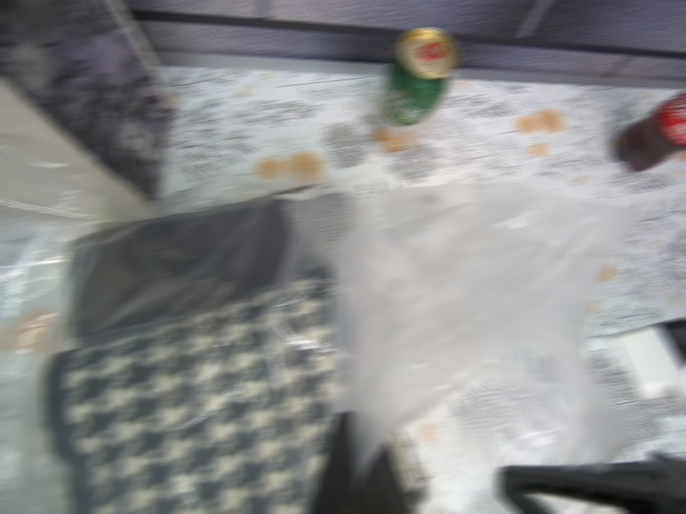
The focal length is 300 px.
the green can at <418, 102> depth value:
28.0 centimeters
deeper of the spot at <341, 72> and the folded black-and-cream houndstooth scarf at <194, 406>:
the spot at <341, 72>
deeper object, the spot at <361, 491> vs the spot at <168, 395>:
the spot at <168, 395>
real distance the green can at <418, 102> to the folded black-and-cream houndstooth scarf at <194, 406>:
29.6 centimeters
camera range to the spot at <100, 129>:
27.5 centimeters
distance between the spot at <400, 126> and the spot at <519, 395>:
30.1 centimeters
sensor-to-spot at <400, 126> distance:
31.2 centimeters
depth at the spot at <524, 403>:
32.0 centimeters
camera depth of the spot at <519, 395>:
32.4 centimeters
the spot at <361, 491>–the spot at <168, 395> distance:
18.0 centimeters
